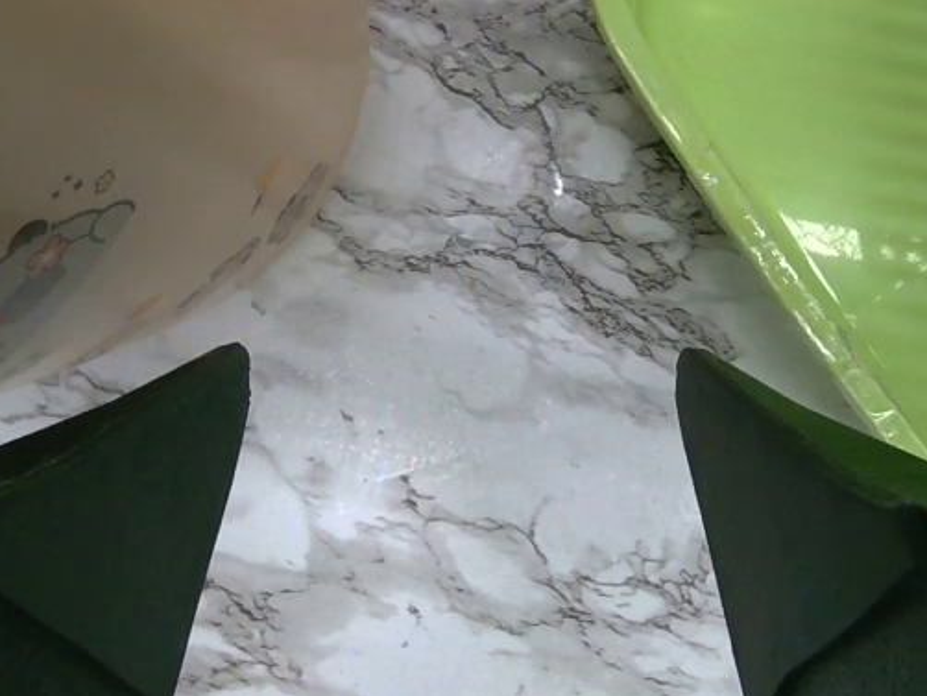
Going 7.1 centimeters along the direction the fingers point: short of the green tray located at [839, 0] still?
yes

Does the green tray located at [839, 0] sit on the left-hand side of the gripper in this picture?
no

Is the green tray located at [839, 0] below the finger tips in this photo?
no

